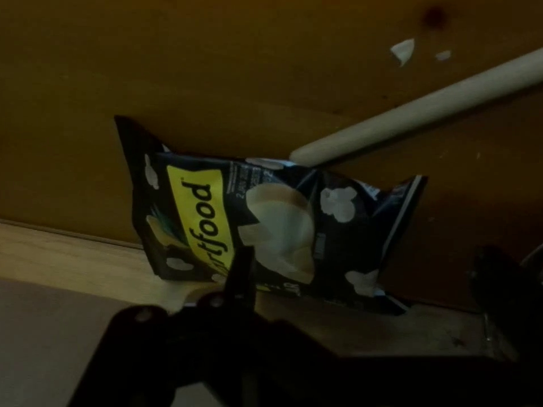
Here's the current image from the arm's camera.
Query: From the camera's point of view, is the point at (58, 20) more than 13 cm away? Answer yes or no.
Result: yes
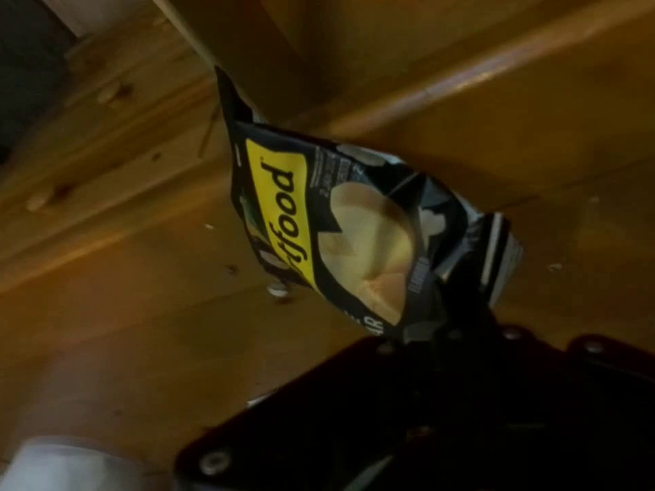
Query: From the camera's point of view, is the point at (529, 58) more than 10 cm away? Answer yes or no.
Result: yes
